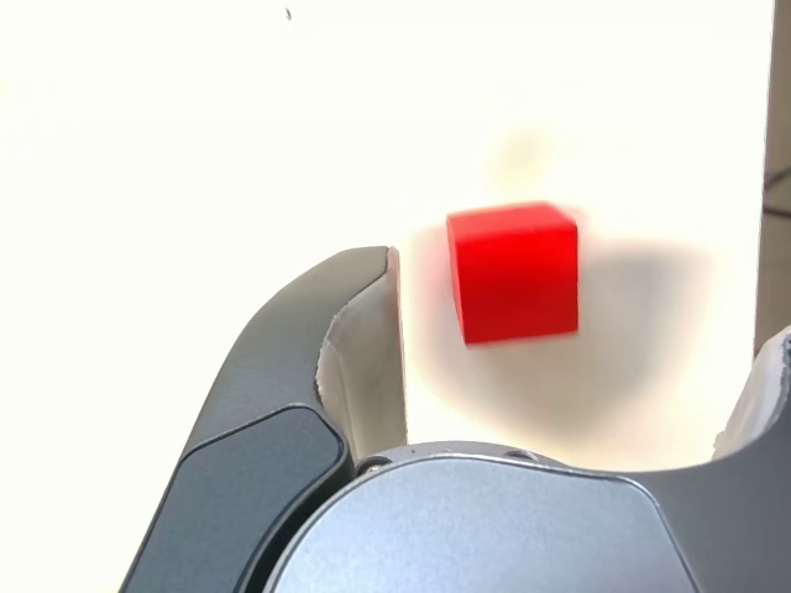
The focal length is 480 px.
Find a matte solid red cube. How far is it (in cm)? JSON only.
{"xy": [514, 268], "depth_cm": 16.4}
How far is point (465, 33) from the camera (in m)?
0.17
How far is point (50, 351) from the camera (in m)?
0.22
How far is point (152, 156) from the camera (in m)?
0.19
